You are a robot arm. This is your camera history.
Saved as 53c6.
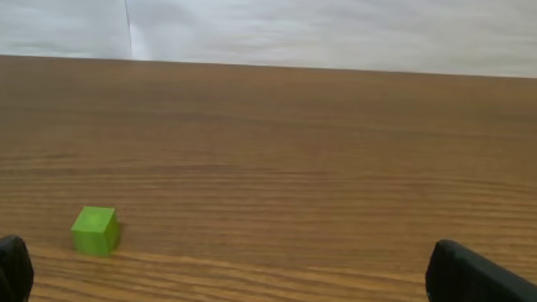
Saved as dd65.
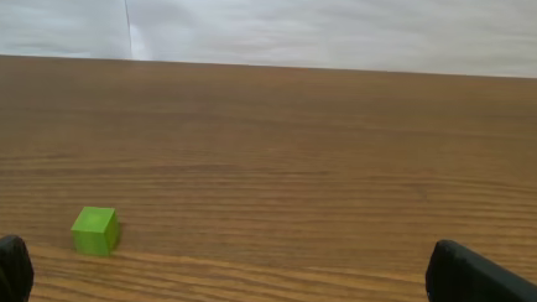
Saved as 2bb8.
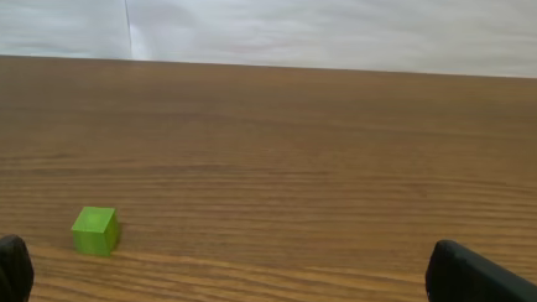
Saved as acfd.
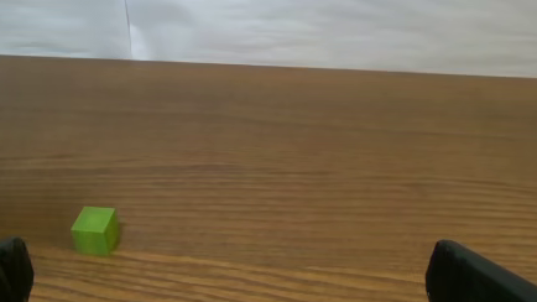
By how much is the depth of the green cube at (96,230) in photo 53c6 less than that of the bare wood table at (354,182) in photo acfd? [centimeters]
9.0cm

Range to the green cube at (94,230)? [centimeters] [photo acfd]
30.5cm

